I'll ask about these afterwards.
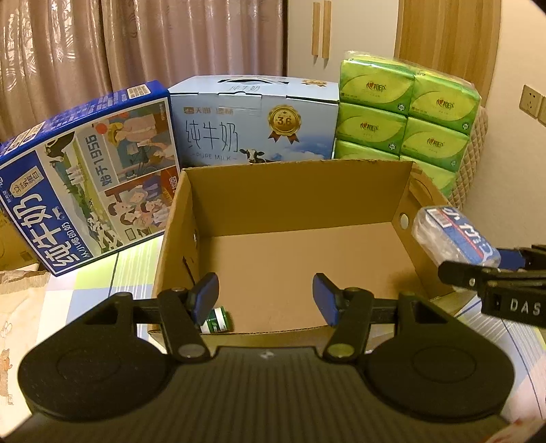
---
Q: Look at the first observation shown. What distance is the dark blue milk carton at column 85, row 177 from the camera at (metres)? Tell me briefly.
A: Close to 0.262 m.
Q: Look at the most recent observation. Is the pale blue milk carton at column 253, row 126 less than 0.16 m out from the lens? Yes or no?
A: no
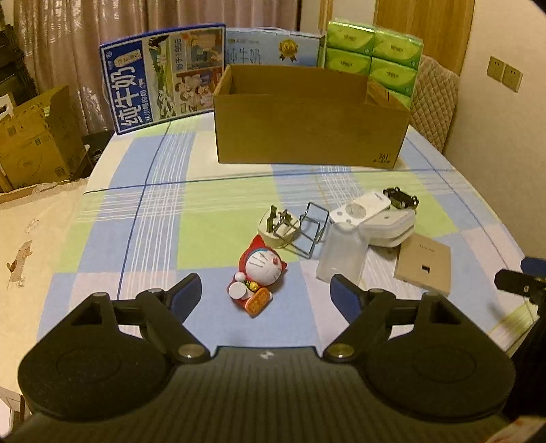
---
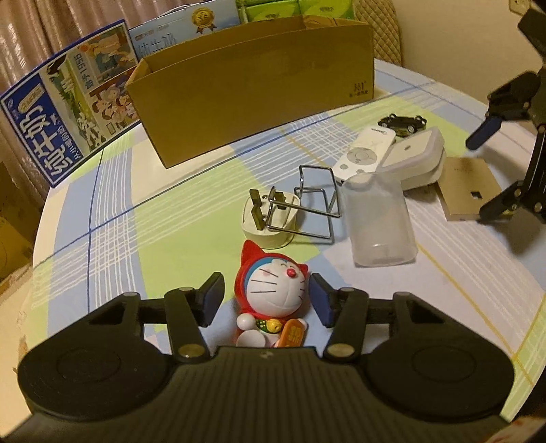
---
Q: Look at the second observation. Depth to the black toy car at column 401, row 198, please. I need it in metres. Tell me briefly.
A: It's 0.362 m away.
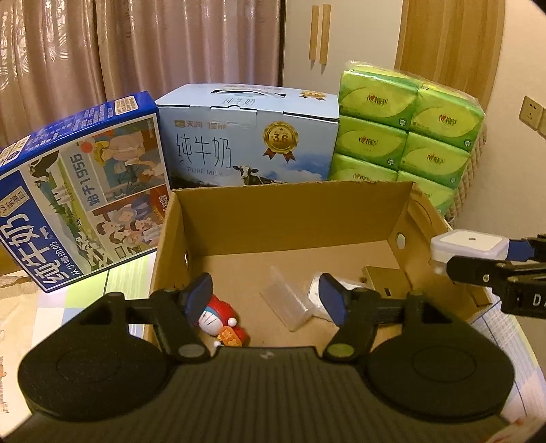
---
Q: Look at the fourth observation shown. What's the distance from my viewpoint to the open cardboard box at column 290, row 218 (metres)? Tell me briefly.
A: It's 0.337 m away.
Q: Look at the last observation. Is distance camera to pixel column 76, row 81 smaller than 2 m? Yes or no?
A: yes
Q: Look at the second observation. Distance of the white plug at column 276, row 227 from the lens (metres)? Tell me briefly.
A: The camera is 0.305 m from the white plug at column 276, row 227.
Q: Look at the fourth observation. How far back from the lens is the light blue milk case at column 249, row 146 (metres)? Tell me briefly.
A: Estimated at 0.335 m.
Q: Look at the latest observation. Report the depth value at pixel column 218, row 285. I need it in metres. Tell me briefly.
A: It's roughly 0.340 m from the lens.
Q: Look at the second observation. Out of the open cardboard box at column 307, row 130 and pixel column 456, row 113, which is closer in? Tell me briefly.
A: That would be the open cardboard box at column 307, row 130.
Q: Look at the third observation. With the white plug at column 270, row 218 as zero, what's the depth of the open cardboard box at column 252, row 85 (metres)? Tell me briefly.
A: 0.076 m, approximately.
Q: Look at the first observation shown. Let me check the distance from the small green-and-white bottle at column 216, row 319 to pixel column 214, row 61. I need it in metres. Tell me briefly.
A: I'd say 1.158 m.
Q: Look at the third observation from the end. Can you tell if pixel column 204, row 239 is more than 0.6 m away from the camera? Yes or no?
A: no
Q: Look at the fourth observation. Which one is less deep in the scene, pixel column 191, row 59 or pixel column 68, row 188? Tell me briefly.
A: Going with pixel column 68, row 188.
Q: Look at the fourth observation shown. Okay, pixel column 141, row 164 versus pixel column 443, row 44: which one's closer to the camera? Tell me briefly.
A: Going with pixel column 141, row 164.
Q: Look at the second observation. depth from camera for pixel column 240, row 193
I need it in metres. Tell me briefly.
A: Estimated at 0.383 m.
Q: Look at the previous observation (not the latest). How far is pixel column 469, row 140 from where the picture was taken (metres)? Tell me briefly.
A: 0.207 m.
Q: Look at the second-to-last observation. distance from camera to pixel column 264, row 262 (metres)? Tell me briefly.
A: Pixel column 264, row 262 sits about 0.146 m away.
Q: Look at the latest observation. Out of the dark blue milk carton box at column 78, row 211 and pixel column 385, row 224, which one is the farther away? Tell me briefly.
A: Pixel column 385, row 224 lies farther out.
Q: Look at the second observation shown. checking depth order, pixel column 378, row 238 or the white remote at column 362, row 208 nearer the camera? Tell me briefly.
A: Pixel column 378, row 238, by the look of it.
